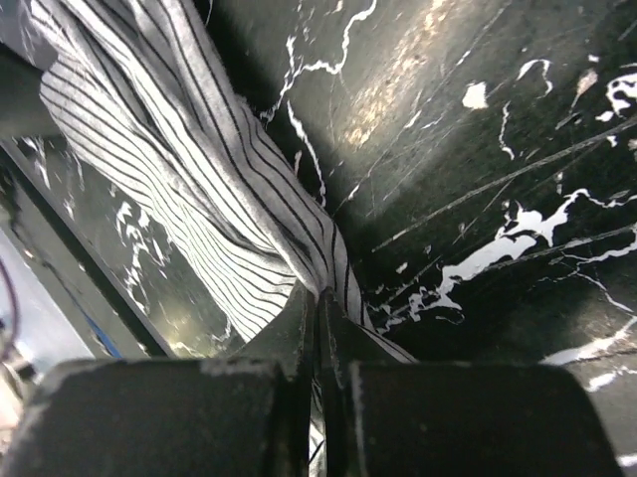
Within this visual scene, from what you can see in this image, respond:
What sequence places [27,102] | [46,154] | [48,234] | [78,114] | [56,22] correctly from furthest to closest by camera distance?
[48,234] → [46,154] → [27,102] → [78,114] → [56,22]

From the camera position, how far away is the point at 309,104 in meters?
0.13

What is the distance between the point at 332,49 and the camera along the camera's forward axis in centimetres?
11.4

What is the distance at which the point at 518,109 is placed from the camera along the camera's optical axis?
92mm

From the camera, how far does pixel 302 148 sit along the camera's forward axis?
0.14 meters

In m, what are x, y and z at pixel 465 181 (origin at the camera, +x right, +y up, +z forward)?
(0.039, 0.017, 0.106)

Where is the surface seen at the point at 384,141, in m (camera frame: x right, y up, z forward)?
(0.019, 0.030, 0.116)

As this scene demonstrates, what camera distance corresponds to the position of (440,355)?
135 mm

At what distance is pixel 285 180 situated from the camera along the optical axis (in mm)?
130

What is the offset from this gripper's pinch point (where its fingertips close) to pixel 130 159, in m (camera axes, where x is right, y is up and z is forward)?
(-0.078, 0.054, 0.013)

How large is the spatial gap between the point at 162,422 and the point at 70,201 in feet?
1.02

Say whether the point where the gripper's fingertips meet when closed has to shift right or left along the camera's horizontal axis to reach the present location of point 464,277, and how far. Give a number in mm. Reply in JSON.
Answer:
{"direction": "right", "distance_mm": 45}

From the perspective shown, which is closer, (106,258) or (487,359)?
(487,359)

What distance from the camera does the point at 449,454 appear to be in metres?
0.03

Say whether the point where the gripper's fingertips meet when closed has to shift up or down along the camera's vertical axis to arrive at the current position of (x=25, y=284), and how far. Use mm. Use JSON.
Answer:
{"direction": "down", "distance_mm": 31}

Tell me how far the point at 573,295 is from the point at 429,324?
0.148 feet

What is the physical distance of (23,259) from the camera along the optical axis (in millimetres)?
422

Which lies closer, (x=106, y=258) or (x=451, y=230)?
(x=451, y=230)

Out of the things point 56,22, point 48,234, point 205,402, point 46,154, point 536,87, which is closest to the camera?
point 205,402

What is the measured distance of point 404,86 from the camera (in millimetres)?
106

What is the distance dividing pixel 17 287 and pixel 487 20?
0.61 metres

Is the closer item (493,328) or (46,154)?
(493,328)

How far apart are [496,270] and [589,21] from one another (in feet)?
0.20

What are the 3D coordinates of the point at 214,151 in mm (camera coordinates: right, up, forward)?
(-36, 31, 130)

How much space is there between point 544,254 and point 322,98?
79 mm

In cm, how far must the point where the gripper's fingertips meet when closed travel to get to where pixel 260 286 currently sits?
2.3

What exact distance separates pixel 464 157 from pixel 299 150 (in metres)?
0.06
